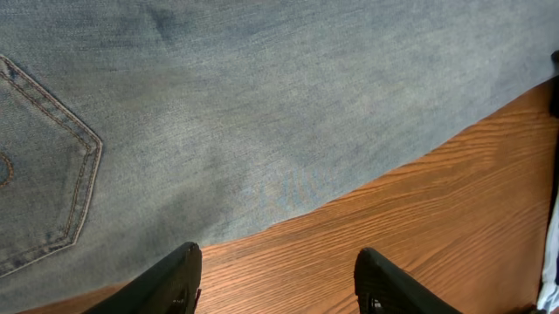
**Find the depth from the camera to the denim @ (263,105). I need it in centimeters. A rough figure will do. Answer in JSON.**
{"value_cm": 24}

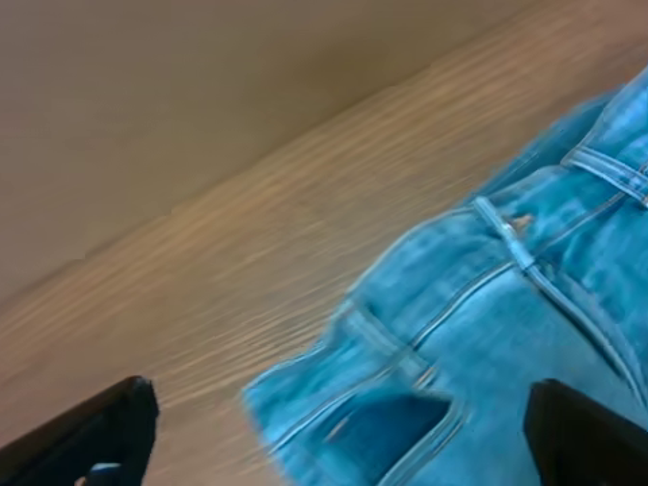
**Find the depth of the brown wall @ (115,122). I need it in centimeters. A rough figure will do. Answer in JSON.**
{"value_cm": 30}

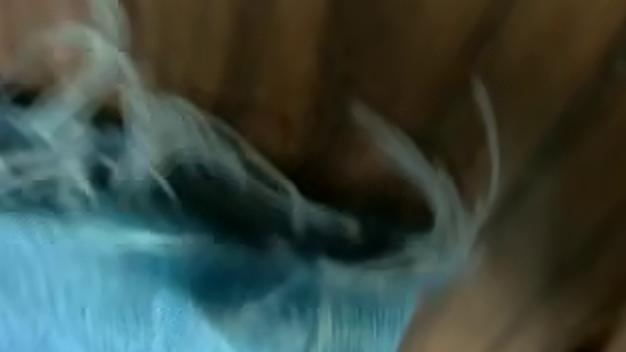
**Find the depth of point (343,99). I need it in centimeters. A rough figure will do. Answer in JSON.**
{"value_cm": 7}

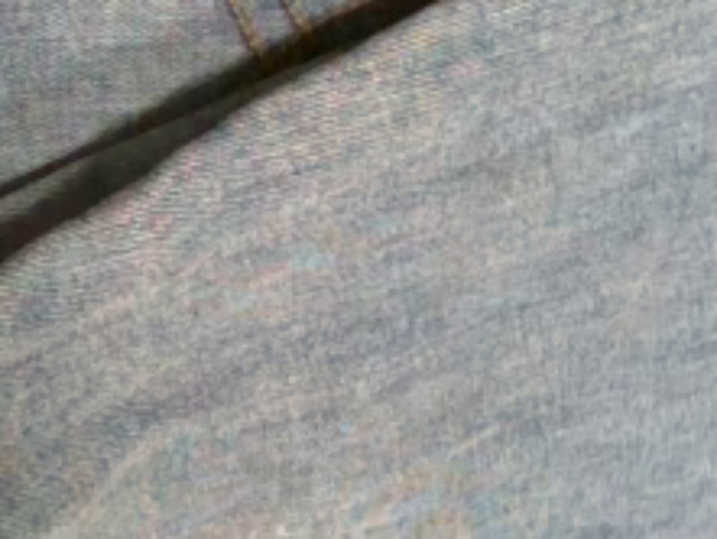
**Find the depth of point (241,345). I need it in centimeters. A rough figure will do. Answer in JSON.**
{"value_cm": 19}

